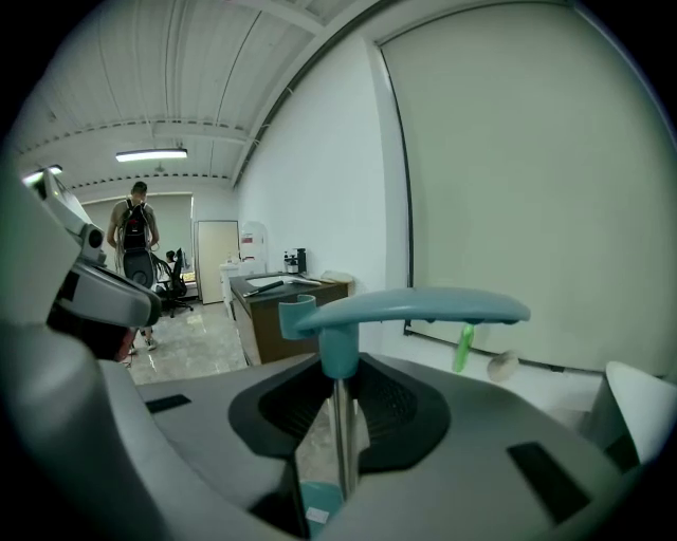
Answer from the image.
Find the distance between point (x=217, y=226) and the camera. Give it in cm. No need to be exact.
325 cm.
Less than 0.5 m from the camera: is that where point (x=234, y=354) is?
No.
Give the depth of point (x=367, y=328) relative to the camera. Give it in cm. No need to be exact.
78 cm.
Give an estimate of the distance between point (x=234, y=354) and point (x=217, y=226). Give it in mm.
3335 mm.
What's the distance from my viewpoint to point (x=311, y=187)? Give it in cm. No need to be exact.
103 cm.
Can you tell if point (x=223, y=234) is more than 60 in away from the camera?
Yes.
